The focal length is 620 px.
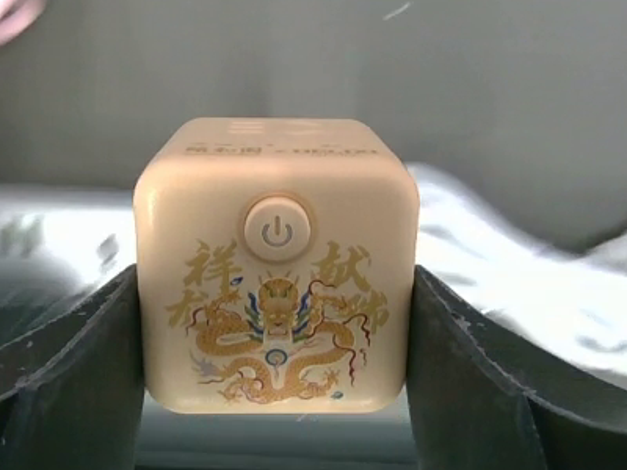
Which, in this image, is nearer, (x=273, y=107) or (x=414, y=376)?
(x=414, y=376)

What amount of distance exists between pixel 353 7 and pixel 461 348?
19.6 centimetres

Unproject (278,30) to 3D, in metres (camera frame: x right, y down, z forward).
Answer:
(-0.015, -0.089, 0.261)

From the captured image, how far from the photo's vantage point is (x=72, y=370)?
8.9 cm

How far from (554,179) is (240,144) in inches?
7.68

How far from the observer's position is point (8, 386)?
78 millimetres

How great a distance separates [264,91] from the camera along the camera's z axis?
10.55 inches

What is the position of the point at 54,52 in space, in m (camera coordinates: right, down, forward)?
(-0.115, -0.081, 0.262)

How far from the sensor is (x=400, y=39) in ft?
0.862

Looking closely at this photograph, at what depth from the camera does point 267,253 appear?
0.120 meters

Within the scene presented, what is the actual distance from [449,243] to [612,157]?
88mm

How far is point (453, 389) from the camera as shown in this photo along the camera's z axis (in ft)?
0.350

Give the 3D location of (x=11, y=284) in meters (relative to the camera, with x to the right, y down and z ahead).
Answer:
(-0.127, 0.021, 0.256)

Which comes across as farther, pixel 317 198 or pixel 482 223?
pixel 482 223

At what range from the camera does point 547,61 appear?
0.872 feet

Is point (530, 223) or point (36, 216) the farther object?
point (530, 223)

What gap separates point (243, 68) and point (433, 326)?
18.0 centimetres

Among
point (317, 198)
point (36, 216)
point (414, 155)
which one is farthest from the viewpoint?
point (414, 155)

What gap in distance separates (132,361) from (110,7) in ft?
0.621

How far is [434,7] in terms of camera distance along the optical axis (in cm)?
25.9

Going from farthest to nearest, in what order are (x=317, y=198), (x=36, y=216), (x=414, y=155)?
(x=414, y=155), (x=36, y=216), (x=317, y=198)

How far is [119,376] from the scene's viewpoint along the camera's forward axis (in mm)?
115

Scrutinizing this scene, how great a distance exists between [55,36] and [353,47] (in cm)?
13.1
